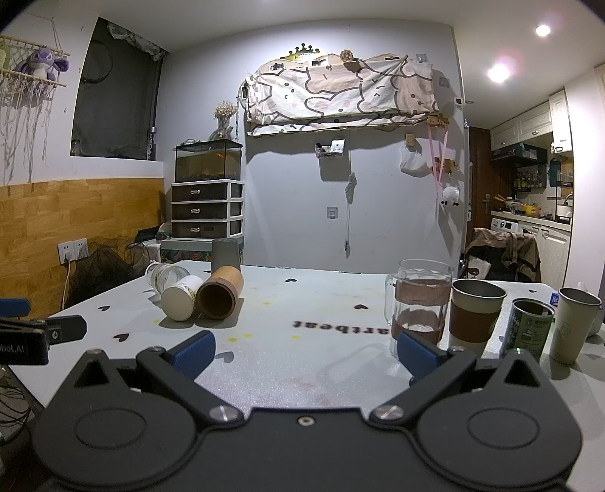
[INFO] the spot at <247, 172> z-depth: 1.4 m
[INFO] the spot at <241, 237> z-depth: 1.4 m
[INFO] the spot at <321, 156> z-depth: 1.3 m
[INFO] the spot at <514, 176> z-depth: 2.7 m
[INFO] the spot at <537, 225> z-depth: 1.8 m
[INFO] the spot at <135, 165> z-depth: 1.2 m
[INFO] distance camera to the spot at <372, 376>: 0.3 m
